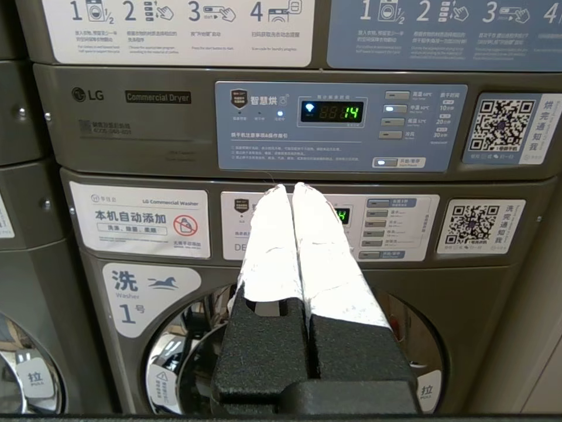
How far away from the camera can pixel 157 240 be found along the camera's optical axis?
20.02 inches

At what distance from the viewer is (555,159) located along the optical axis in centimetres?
48.7

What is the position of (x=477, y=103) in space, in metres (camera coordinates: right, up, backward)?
(0.219, 0.120, -0.436)

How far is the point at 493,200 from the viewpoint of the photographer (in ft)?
1.650

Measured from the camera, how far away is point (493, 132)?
1.494 feet

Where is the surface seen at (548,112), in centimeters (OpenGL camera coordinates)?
(30.6, 11.3, -45.2)

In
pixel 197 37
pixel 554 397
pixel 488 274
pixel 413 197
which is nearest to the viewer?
pixel 197 37

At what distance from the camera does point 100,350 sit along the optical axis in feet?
2.268

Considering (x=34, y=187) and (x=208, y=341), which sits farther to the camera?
(x=208, y=341)

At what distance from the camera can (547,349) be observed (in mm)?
625

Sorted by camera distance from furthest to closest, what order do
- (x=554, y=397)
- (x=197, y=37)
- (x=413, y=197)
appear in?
(x=554, y=397)
(x=413, y=197)
(x=197, y=37)

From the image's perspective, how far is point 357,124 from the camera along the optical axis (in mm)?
432

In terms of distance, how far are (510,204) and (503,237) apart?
5.2cm

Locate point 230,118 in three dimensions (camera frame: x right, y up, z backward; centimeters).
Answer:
(-5.7, 10.4, -42.7)

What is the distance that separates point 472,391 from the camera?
755mm

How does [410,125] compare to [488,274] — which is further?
[488,274]

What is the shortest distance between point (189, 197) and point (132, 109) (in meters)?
0.123

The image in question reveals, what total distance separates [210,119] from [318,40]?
0.142 m

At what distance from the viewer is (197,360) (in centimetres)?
61.7

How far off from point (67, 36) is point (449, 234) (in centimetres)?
51.9

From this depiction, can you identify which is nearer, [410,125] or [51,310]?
[410,125]

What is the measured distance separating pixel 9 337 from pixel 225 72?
1.883ft

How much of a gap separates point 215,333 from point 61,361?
301 millimetres
